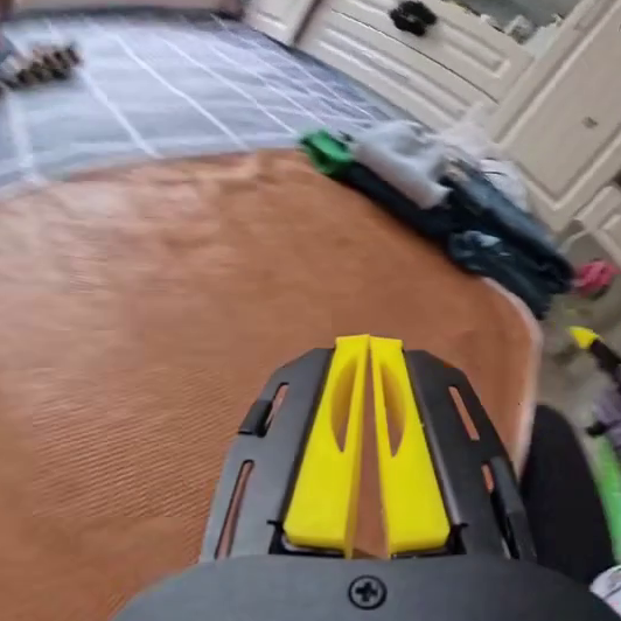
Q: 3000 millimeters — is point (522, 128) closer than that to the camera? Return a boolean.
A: True
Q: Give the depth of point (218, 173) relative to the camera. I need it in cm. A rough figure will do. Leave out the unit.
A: 64
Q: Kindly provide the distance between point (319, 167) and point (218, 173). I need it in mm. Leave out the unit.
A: 296
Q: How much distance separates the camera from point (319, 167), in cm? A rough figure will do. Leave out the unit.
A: 83
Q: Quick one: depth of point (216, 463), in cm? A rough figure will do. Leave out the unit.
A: 29
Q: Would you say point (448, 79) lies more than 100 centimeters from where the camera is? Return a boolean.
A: True
